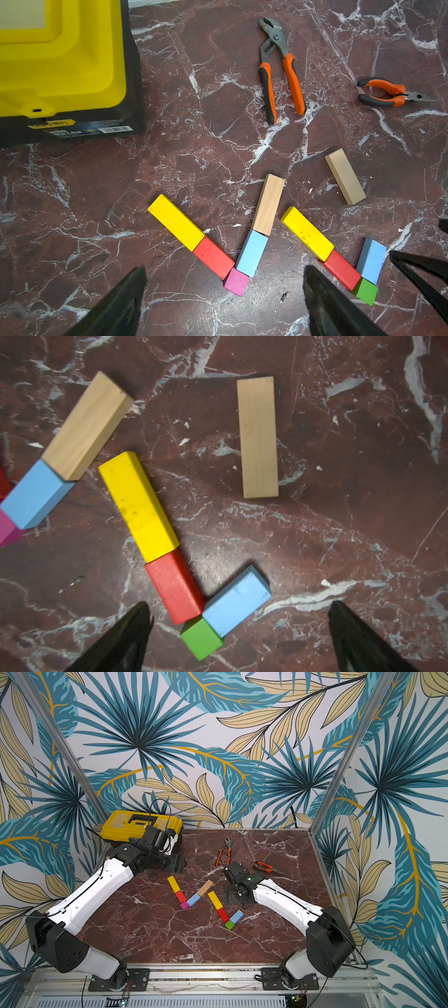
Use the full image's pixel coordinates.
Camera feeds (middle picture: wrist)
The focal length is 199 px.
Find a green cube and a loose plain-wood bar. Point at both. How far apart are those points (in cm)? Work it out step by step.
Green cube: at (202, 637), depth: about 18.5 cm
Loose plain-wood bar: at (258, 437), depth: about 16.5 cm
Difference across the image: about 17.5 cm
Depth difference = 18.5 - 16.5 = 2.0 cm
Straight-line distance = sqrt(difference across the image^2 + depth difference^2) = sqrt(17.5^2 + 2.0^2) = 17.6 cm
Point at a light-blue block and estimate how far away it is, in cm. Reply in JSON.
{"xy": [237, 600], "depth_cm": 18.0}
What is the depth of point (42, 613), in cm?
20.8
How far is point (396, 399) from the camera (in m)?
0.17
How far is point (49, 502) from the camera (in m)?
0.18
